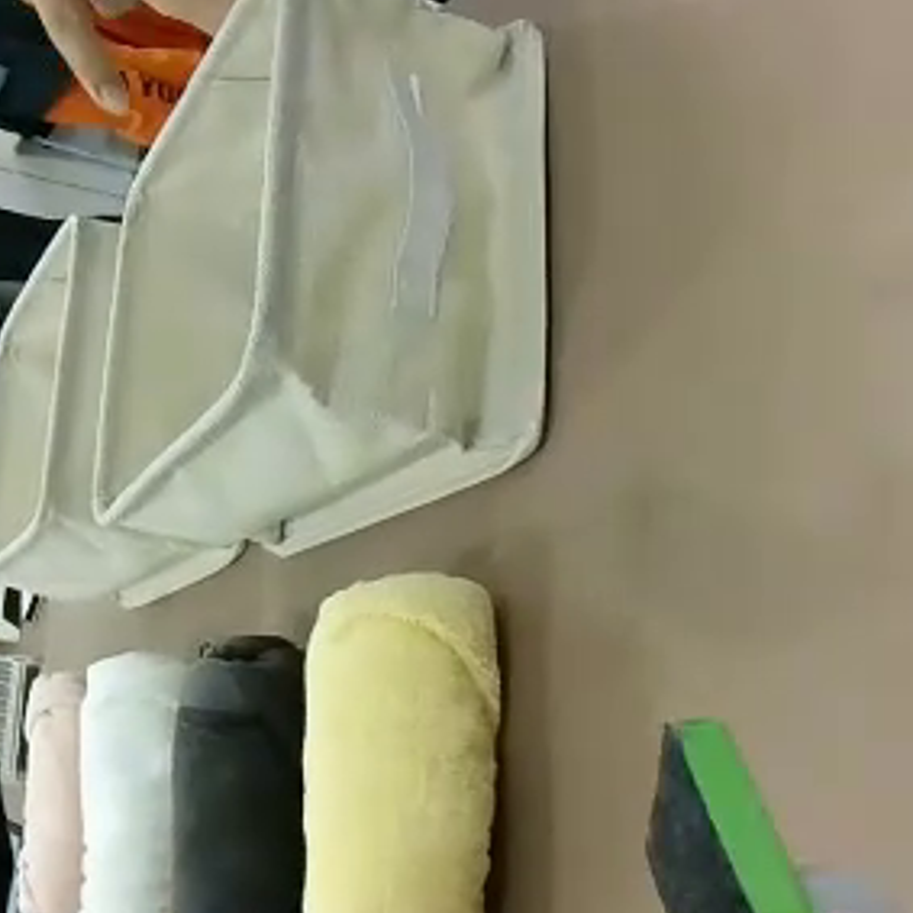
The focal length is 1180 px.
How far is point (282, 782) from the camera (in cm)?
58.0
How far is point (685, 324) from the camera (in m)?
0.41
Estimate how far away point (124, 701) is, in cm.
73.6
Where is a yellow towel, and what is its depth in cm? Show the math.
Location: (401, 659)
Endpoints: (306, 850), (487, 852)
Apparent size = √((487 − 306)² + (852 − 850)²) = 181 px
Physical size ≈ 7.1 cm
Depth = focal length × physical size ÷ apparent size = 1180 × 7.1 ÷ 181 = 46.3 cm
